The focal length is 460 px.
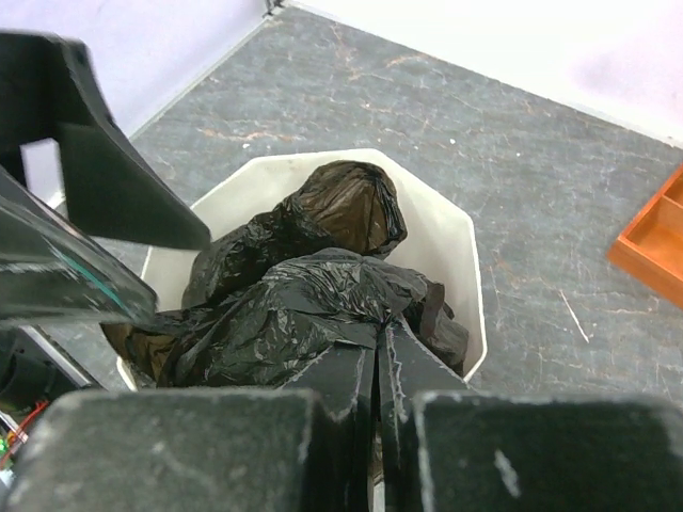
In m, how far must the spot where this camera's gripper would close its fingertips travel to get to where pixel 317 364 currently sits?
0.06

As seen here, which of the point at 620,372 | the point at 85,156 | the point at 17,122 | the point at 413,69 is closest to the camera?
the point at 17,122

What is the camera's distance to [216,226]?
1.086 feet

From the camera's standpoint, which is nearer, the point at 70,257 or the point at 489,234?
the point at 70,257

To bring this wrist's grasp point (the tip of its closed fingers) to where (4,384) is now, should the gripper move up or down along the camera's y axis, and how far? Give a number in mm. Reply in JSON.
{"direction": "down", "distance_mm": 120}

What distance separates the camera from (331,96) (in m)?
0.77

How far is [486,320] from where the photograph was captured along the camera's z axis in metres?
0.54

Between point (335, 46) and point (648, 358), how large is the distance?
2.290 feet

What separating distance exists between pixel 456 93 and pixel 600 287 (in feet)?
1.25

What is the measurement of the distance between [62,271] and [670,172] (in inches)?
27.37

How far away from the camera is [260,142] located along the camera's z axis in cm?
74.5

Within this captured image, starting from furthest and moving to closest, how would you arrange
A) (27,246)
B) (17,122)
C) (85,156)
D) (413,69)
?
(413,69)
(85,156)
(17,122)
(27,246)

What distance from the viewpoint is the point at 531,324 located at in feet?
1.72

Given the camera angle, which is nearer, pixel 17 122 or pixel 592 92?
pixel 17 122

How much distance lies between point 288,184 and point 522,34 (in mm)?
530

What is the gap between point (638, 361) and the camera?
0.48 meters

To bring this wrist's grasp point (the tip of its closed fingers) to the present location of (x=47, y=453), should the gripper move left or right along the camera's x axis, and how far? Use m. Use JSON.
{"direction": "left", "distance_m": 0.032}

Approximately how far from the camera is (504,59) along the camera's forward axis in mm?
717

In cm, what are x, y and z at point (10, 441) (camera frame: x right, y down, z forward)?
(-38.1, 21.4, 56.5)

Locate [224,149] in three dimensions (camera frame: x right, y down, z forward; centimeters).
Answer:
(-18.3, -16.9, 75.2)

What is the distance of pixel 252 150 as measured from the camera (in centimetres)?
73.9

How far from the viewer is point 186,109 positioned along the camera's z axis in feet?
2.67

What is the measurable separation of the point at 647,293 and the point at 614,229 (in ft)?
0.30

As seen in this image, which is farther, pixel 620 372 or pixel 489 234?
pixel 489 234

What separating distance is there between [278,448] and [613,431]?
0.02m

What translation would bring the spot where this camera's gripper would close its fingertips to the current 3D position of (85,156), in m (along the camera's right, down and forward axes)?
(-0.142, -0.068, 0.099)

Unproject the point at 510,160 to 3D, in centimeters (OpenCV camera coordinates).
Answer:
(24.3, -13.7, 64.3)
